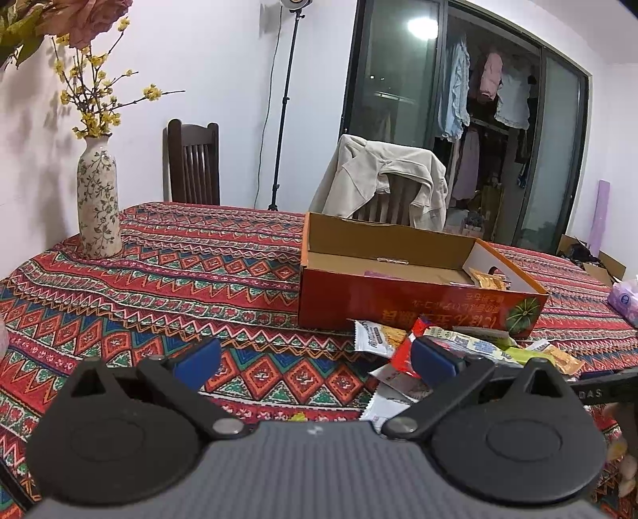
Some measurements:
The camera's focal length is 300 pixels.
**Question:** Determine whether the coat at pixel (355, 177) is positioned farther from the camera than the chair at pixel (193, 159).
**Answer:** Yep

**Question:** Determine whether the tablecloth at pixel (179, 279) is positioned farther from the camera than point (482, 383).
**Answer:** Yep

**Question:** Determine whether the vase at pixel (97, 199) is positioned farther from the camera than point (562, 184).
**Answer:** Nope

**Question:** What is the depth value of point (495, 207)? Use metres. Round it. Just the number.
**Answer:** 3.56

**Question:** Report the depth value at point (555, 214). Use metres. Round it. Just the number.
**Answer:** 2.16

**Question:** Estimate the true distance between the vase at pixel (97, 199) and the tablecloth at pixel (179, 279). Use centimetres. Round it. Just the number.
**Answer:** 19

